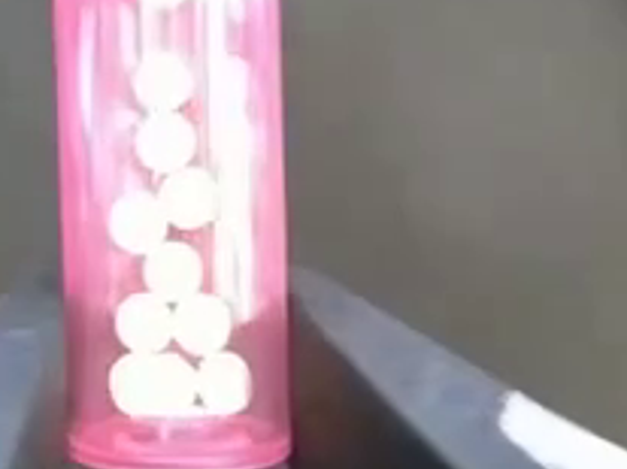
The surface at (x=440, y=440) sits 74 mm from the camera.
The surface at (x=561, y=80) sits 198 mm from the camera.
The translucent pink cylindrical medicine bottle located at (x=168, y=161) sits 97 mm from the camera.
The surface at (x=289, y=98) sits 192 mm from the camera.
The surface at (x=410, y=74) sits 195 mm from the camera.
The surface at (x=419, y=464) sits 76 mm from the camera.
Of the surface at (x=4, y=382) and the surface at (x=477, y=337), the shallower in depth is the surface at (x=4, y=382).
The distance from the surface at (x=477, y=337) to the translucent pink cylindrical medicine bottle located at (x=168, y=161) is 105 mm.
